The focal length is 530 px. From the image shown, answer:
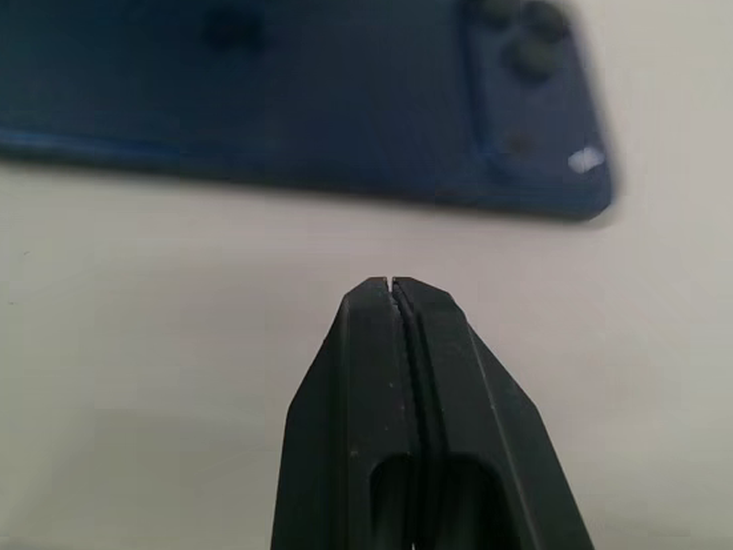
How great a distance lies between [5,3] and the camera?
0.130 metres

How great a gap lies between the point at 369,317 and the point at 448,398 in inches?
0.70

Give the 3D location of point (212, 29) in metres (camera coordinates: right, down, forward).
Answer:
(-0.045, -0.071, 0.147)

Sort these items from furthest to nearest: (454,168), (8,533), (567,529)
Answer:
1. (454,168)
2. (8,533)
3. (567,529)

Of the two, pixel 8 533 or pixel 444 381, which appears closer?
pixel 444 381

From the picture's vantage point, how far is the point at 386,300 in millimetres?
82

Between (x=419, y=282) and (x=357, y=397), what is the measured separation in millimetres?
30

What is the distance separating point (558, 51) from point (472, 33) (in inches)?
1.34

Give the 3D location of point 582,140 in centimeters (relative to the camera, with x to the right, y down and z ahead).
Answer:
(7.3, -4.6, 17.9)

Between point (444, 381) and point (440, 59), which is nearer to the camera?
point (444, 381)

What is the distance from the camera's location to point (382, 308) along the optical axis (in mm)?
79

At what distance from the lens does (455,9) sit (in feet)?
0.601

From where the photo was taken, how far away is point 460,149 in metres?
0.163

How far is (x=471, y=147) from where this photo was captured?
16.4 centimetres

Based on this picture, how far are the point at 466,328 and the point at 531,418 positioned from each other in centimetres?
1.5

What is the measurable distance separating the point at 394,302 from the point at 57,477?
79 mm

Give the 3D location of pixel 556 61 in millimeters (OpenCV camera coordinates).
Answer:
(68, -77, 189)

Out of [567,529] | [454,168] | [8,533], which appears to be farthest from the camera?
[454,168]

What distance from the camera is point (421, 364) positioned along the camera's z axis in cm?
6.9

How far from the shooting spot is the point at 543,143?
0.570 ft

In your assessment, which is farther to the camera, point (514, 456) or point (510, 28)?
point (510, 28)

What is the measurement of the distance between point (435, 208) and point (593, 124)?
0.071 metres

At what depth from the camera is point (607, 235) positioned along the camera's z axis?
178 millimetres
